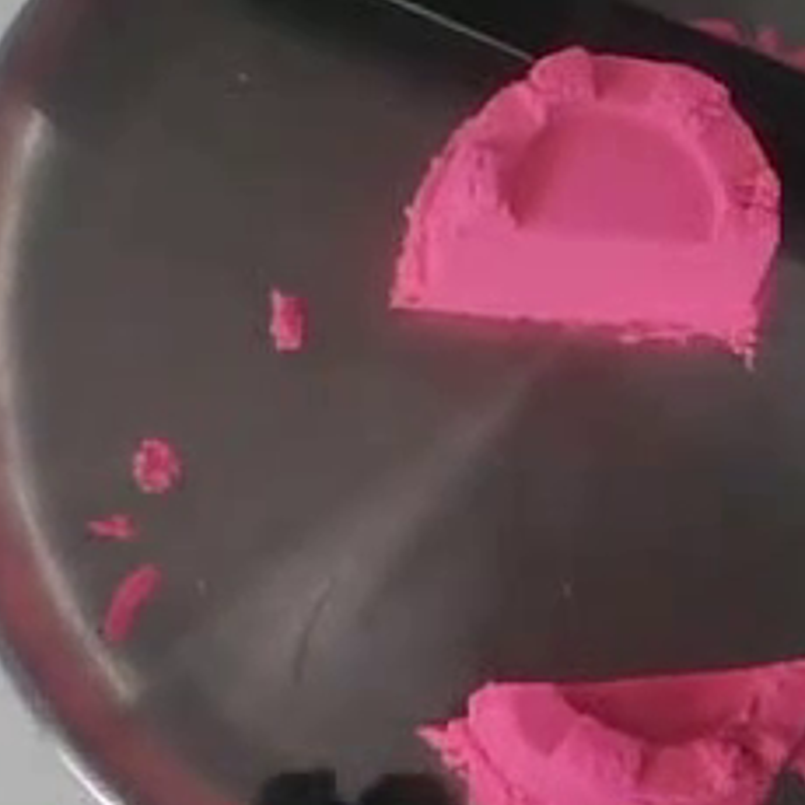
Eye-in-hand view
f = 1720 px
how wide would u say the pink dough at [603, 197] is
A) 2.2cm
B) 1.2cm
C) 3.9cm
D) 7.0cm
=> D
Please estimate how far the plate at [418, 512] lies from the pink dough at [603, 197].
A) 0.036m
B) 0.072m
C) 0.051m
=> B
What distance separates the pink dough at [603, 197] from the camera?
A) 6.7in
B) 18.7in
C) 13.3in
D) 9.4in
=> C
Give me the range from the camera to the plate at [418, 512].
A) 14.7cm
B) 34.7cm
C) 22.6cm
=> B
